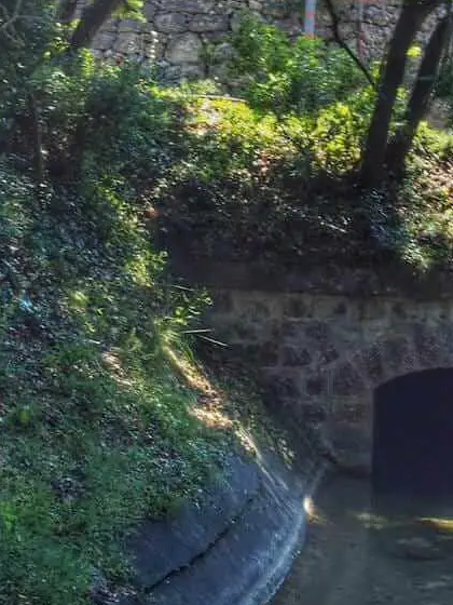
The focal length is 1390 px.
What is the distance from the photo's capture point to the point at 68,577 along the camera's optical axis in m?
6.77

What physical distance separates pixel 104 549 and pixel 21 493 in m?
0.53

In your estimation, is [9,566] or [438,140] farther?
[438,140]

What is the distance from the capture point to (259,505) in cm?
1013

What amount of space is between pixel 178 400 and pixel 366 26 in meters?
13.4

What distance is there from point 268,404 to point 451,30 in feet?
13.0

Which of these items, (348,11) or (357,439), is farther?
(348,11)

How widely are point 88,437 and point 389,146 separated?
21.0 feet

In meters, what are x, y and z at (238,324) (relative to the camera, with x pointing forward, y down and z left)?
(13.61, 0.21, -0.12)

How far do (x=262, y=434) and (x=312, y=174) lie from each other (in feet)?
9.73

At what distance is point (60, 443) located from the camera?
830 centimetres

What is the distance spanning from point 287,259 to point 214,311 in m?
0.89

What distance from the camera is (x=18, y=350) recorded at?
9027mm

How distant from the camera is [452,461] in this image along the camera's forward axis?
14.8 m

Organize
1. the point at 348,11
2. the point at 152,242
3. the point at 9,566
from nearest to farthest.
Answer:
the point at 9,566, the point at 152,242, the point at 348,11

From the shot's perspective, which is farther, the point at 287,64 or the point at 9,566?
the point at 287,64

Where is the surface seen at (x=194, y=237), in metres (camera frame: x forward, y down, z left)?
(13.31, -0.62, 0.30)

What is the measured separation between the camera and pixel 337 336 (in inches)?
536

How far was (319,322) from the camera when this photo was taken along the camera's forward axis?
13606mm

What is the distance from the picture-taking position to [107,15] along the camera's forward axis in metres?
13.3

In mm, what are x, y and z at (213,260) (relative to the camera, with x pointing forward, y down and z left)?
(13364, -398, 129)

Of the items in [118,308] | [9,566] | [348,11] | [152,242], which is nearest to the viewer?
[9,566]

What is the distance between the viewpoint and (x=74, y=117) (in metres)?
12.2
